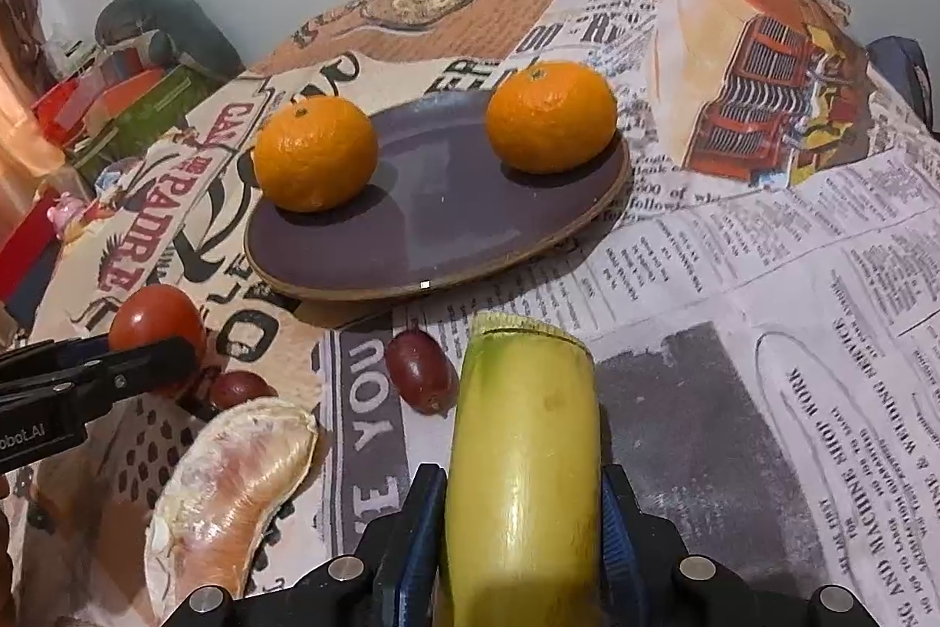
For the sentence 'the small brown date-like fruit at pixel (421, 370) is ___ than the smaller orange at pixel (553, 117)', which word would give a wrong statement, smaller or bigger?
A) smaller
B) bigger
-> B)
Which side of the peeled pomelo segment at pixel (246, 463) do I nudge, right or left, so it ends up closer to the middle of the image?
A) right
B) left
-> B)
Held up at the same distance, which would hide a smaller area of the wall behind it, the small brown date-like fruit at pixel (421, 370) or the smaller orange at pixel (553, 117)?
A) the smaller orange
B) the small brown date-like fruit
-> B)
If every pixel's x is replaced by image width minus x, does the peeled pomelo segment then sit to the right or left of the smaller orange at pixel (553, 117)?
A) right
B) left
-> A)
